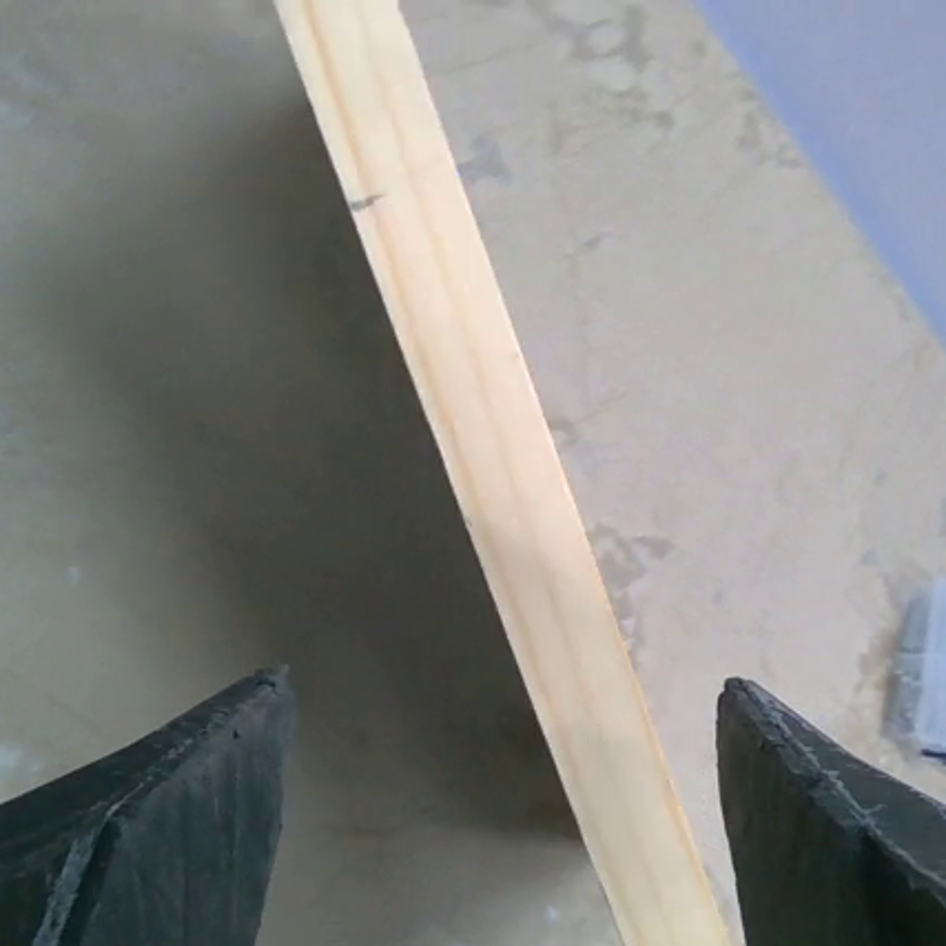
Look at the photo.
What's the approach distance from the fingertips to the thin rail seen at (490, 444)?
48 mm more.
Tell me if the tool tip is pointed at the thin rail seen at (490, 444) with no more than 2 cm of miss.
yes
